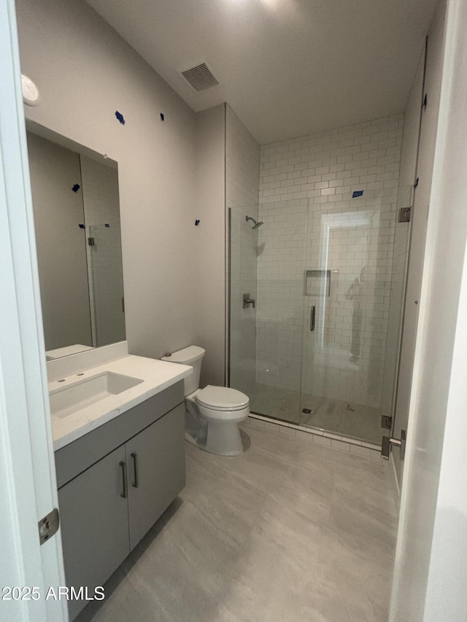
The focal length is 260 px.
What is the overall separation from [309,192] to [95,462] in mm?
2962

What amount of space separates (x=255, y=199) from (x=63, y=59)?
2.02 m

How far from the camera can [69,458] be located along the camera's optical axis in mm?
911

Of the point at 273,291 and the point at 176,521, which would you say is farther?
the point at 273,291

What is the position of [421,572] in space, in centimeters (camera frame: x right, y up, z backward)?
(34, -48, -47)

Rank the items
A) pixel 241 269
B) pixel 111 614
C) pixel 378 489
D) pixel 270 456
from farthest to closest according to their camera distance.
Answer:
pixel 241 269 → pixel 270 456 → pixel 378 489 → pixel 111 614

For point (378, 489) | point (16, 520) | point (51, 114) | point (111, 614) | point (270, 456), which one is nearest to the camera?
point (16, 520)

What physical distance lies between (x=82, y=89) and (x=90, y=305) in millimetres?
1192

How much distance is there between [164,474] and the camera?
138cm

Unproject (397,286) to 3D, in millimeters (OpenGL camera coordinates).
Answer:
(1377, 202, -2176)

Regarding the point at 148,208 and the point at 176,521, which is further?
the point at 148,208

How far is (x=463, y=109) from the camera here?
0.41 meters

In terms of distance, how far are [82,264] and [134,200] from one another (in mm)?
617

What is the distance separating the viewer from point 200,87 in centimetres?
202

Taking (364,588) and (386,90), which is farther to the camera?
(386,90)

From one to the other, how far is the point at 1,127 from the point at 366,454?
8.47 ft

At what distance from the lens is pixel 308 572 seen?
123cm

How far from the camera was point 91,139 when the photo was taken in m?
1.50

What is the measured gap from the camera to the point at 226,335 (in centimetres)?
249

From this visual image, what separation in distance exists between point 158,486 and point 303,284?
2234 millimetres

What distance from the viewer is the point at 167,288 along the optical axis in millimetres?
2158

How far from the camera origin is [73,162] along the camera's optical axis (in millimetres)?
1417

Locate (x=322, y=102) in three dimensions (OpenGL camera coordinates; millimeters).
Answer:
(758, 1784, -2213)
